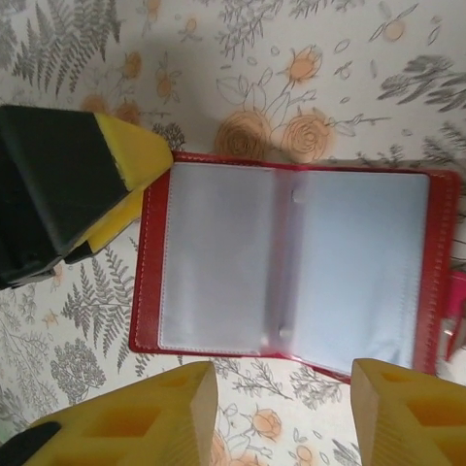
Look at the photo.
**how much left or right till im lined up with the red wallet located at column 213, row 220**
0.034 m left

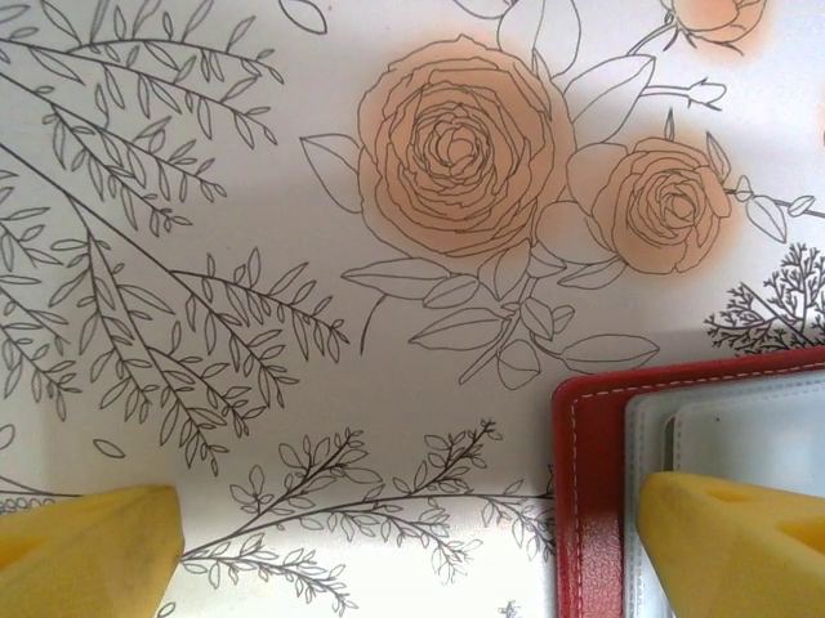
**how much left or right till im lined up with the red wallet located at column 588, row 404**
0.031 m right

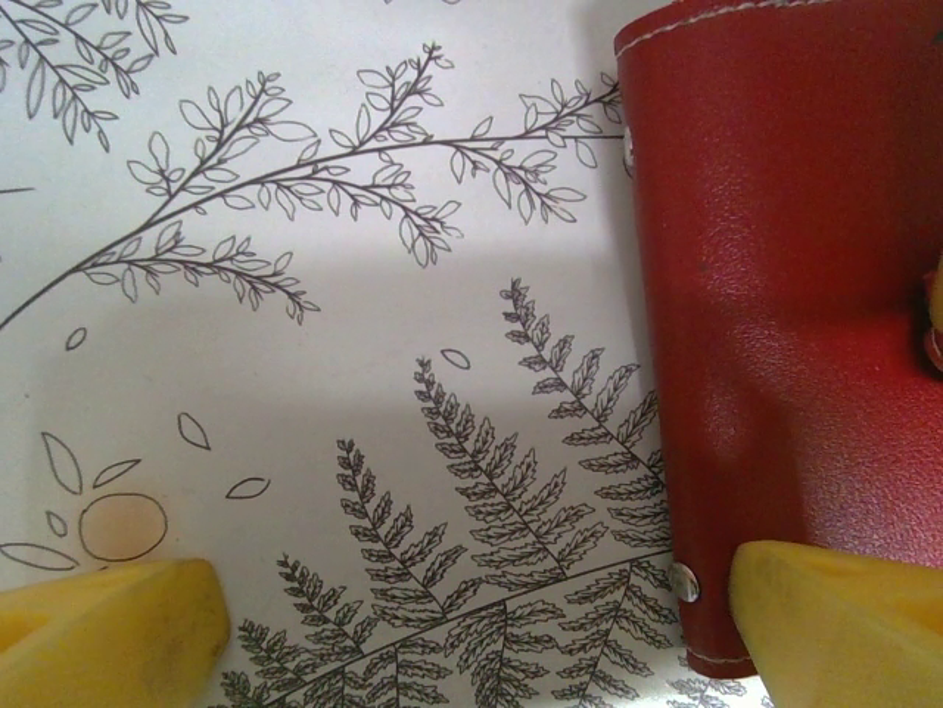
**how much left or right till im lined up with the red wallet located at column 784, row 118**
0.044 m right

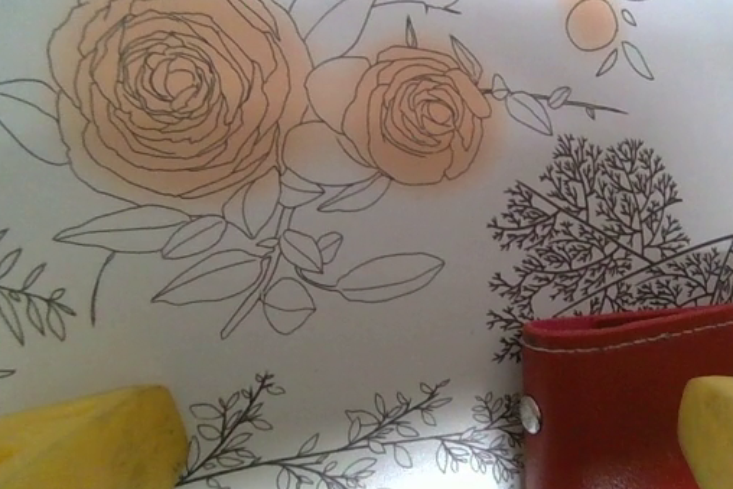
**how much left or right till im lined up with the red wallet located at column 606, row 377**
0.029 m right

